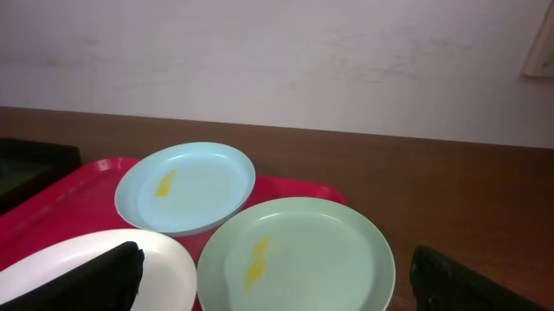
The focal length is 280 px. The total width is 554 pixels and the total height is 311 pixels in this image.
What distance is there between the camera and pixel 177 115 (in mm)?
677

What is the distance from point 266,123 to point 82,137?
0.39 metres

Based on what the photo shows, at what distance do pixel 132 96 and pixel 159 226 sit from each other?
45.2cm

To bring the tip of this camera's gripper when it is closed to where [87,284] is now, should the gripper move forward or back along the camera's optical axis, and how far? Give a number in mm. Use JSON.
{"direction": "back", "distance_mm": 26}

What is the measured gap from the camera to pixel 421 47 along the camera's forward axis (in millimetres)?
521

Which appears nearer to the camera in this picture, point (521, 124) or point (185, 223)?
point (185, 223)

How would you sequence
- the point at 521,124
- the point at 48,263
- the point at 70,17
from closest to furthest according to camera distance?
the point at 48,263 < the point at 521,124 < the point at 70,17

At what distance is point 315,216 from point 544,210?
0.33 metres

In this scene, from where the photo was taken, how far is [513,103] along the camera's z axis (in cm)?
53.6

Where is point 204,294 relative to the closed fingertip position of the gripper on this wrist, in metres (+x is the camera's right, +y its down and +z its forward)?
(-0.061, 0.089, 0.152)

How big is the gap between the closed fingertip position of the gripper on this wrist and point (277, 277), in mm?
202

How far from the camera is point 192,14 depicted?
1.850 feet

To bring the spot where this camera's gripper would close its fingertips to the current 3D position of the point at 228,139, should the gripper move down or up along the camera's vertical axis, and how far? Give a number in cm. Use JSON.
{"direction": "up", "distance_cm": 6.6}

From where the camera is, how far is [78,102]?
70.9 centimetres

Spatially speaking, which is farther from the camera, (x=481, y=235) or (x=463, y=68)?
(x=463, y=68)

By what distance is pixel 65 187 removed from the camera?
0.41 metres

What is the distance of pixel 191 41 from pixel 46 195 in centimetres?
38.7

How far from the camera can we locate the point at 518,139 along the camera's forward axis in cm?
56.4

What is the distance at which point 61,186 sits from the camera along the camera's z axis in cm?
40.1

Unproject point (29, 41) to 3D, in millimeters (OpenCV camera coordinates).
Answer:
(-574, -267, 653)

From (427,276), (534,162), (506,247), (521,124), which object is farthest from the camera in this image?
(521,124)

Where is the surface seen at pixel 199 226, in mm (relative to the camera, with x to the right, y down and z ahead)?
(-88, 85, 330)

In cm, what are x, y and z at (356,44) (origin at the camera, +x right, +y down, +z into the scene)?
(15.7, -21.2, 53.8)

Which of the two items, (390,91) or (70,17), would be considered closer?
(390,91)

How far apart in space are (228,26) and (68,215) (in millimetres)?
431

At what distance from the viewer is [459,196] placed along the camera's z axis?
0.41 m

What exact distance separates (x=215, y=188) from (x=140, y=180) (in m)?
0.11
